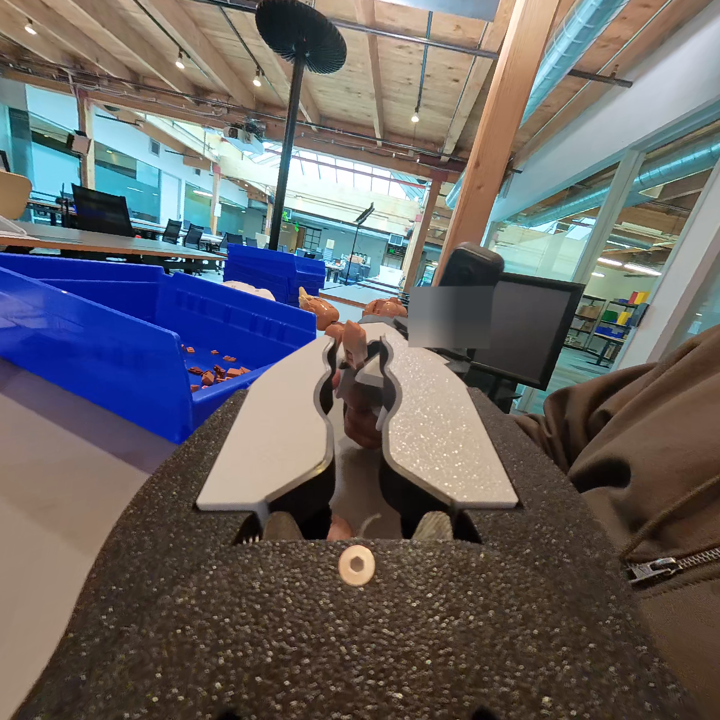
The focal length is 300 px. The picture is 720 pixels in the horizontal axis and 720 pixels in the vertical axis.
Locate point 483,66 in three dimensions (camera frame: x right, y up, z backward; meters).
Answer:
(1.282, 3.057, -3.143)

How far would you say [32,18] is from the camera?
380.8cm

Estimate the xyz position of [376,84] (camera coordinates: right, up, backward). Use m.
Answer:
(0.216, 3.560, -3.904)

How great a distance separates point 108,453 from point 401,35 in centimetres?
399.9

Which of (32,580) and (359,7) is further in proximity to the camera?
(359,7)

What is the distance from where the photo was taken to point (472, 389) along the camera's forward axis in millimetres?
94

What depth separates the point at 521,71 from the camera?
57.95 inches

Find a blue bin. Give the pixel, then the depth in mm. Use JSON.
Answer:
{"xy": [116, 331], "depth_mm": 234}

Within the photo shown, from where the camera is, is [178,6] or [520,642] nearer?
[520,642]

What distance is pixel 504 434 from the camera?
79mm

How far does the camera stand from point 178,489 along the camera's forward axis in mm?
66

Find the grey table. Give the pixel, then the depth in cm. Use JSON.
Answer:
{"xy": [58, 448], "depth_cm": 22.3}

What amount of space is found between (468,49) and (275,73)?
313.5 cm

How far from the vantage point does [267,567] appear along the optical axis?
0.05 meters

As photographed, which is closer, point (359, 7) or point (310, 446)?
point (310, 446)

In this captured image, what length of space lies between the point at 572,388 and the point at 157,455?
18.52 inches

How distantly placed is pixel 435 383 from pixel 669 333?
7.957ft

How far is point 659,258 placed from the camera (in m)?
4.56

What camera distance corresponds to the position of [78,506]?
184 mm
